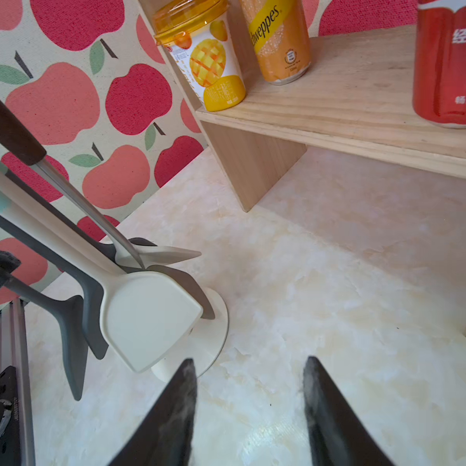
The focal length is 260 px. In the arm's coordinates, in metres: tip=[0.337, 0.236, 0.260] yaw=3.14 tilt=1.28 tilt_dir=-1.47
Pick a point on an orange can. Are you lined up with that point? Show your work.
Orange can: at (277, 28)
Where the gripper would land, going straight down: (333, 462)
Error right in the image ≈ 0.045 m (measured parallel to the ground, though from here the point appears left of the landing spot)
Error up in the image ≈ 0.310 m
Image right, in the arm's axes = (cos(yaw), sin(yaw)) = (cos(3.14), sin(3.14)) = (-1.000, 0.002)
Image up, in the arm's axes = (-sin(yaw), cos(yaw)) = (-0.002, -1.000)
Move = error right * image right + error up * image up = 0.045 * (-1.000, 0.002) + 0.310 * (-0.002, -1.000) = (-0.046, -0.310) m
Target = tip + move = (0.337, 0.236) + (-0.046, -0.310) = (0.291, -0.074) m
Length of the move = sqrt((-0.046)^2 + (-0.310)^2) = 0.313 m
Lined up (within 0.02 m)? 0.313 >= 0.02, so no
